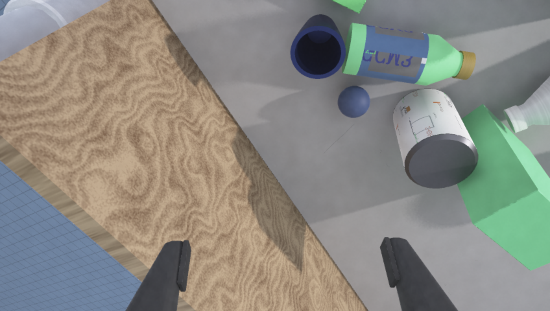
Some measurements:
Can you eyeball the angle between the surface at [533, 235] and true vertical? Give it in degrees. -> 90
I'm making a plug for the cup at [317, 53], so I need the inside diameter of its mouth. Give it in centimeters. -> 4.7
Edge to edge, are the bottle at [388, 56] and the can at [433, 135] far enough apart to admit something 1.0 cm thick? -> Yep
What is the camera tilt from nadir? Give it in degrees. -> 38
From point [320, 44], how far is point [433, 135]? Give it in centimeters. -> 16.7
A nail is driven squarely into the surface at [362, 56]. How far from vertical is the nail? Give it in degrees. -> 9
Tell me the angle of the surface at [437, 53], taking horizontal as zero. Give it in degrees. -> 37
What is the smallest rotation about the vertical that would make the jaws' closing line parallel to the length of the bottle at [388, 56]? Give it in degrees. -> 5
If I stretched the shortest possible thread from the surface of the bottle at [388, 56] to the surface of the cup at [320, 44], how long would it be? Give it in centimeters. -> 0.6
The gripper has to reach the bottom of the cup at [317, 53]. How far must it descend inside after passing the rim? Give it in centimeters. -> 6.8
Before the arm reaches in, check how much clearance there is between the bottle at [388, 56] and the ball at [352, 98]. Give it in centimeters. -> 2.2
